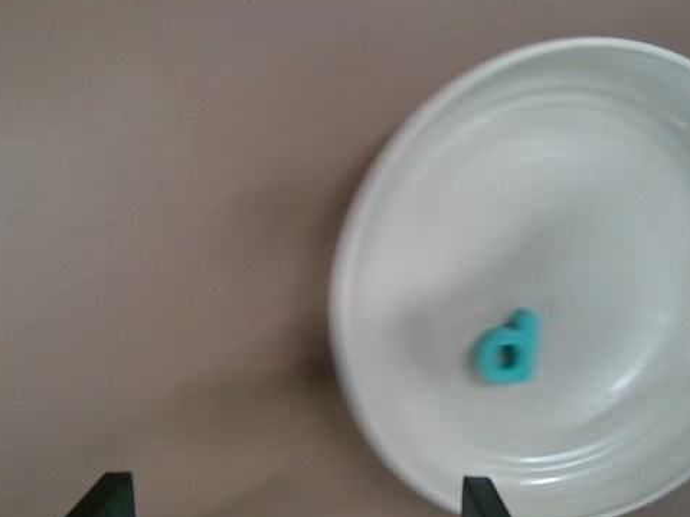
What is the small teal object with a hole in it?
A toy letter, shaped like a d.
Q: distance between the surface at [540, 359] and the surface at [208, 52] in inches? No need to be exact. Number only.
7
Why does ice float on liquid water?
Ice floats because water expands as it freezes, making it less dense than the liquid.
From where this photo was taken, how far away is the beige plate seen at [381, 225] in inches? No need to be exact. Number only.
8
quick q: the surface at [540, 359] farther from cam than the surface at [56, 102]? (yes/no)
yes
how far away is the surface at [61, 461] from the camera in this shot
(in inches) No need to be exact. Number only.
9
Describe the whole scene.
A white round dish sits on a plain brownish surface, with a small teal letter inside it. The dark tips of a gripper show at the bottom edge, and the picture is slightly blurry.
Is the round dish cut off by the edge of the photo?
Yes, on the right side.
